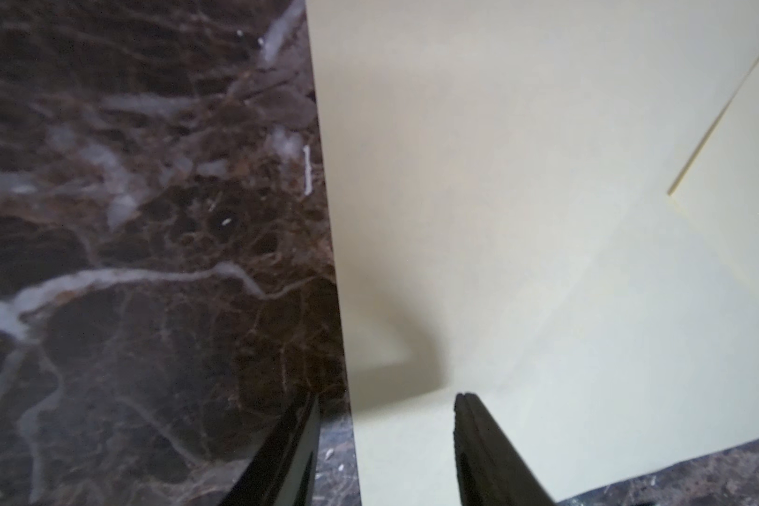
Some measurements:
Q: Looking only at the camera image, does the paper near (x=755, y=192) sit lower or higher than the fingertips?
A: Higher
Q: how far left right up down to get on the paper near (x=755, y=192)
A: Right 13.8 centimetres, then up 4.7 centimetres
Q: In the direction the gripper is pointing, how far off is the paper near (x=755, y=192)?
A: 4.8 centimetres
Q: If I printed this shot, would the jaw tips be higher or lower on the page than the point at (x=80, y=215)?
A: Lower
